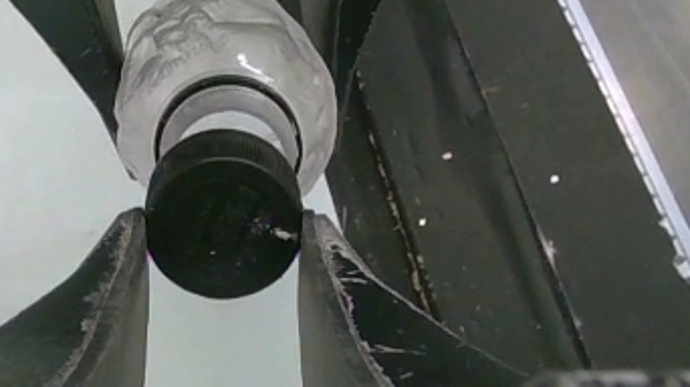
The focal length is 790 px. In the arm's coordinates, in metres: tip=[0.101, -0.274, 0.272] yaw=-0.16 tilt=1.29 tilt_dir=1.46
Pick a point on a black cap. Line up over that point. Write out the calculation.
Black cap: at (222, 204)
Going straight down, the gripper lands at: (227, 232)
Gap right in the picture ≈ 0.001 m
Gap up in the picture ≈ 0.003 m
Picture right, in the arm's axes = (cos(yaw), sin(yaw)) = (cos(-0.16), sin(-0.16)) = (0.987, -0.159)
Picture up, in the arm's axes = (-sin(yaw), cos(yaw)) = (0.159, 0.987)
Move = gap right · picture right + gap up · picture up = 0.001 · (0.987, -0.159) + 0.003 · (0.159, 0.987) = (0.001, 0.003) m
Goal = tip + move = (0.101, -0.274) + (0.001, 0.003) = (0.102, -0.271) m
Length of the move = √(0.001² + 0.003²) = 0.003 m
Already lined up (within 0.02 m)? 0.003 < 0.02, so yes
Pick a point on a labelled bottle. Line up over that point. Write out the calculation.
Labelled bottle: at (226, 103)
Going straight down, the gripper lands at: (227, 232)
Gap right in the picture ≈ -0.002 m
Gap up in the picture ≈ 0.033 m
Picture right, in the arm's axes = (cos(yaw), sin(yaw)) = (cos(-0.16), sin(-0.16)) = (0.987, -0.159)
Picture up, in the arm's axes = (-sin(yaw), cos(yaw)) = (0.159, 0.987)
Move = gap right · picture right + gap up · picture up = -0.002 · (0.987, -0.159) + 0.033 · (0.159, 0.987) = (0.003, 0.033) m
Goal = tip + move = (0.101, -0.274) + (0.003, 0.033) = (0.104, -0.241) m
Length of the move = √(0.003² + 0.033²) = 0.033 m
Already lined up (within 0.02 m)? 0.033 ≥ 0.02, so no
